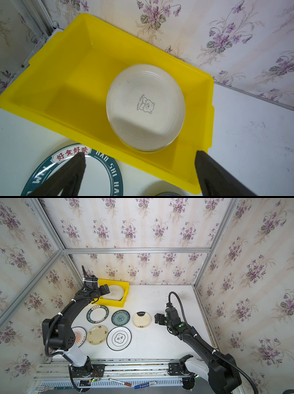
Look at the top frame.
In real life, the yellow plastic bin at (65, 75) is about 0.376 m long.
Side to side, the width of the cream plate at (145, 107) is about 0.195 m.
The breadth of the yellow plastic bin at (65, 75) is about 0.239 m.
The camera sees the cream plate at (145, 107) at a depth of 0.299 m.
From the look of it, the yellow plastic bin at (65, 75) is 0.292 m from the camera.
